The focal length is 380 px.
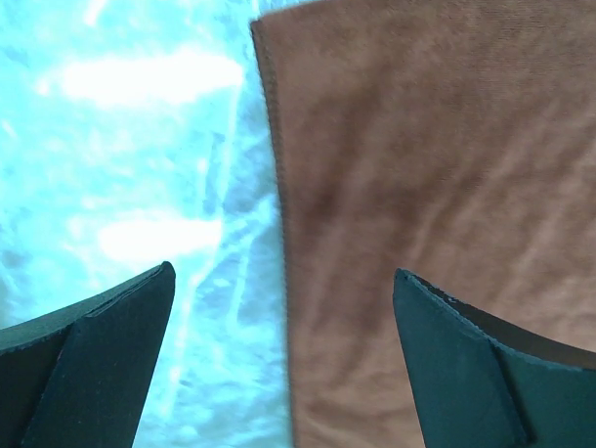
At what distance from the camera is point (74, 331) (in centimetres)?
8.4

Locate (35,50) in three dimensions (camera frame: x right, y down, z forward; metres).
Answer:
(-0.132, -0.087, 0.191)

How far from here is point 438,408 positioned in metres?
0.101

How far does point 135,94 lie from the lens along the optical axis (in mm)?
202

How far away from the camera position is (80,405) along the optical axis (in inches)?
3.39

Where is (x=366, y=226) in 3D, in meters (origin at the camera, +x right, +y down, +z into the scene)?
(0.042, 0.001, 0.232)

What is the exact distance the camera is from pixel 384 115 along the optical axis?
0.706ft

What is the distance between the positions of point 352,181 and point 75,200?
0.158 meters

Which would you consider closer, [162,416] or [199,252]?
[199,252]

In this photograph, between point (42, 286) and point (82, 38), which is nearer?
point (82, 38)

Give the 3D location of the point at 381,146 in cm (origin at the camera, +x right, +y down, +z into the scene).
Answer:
(4.8, -4.5, 22.0)

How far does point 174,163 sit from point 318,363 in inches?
6.26

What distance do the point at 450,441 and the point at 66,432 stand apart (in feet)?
0.292

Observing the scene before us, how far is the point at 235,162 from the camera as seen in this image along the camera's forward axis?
0.218 metres

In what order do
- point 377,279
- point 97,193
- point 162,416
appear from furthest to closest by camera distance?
1. point 162,416
2. point 377,279
3. point 97,193

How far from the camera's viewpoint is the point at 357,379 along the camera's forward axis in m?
0.264

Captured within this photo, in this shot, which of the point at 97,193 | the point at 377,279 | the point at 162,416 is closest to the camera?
the point at 97,193

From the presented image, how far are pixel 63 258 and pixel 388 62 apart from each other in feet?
0.713

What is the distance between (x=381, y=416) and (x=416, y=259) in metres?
0.125

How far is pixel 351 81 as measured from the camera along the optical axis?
209mm

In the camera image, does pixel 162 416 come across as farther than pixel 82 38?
Yes

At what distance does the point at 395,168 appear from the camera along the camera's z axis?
0.735 feet
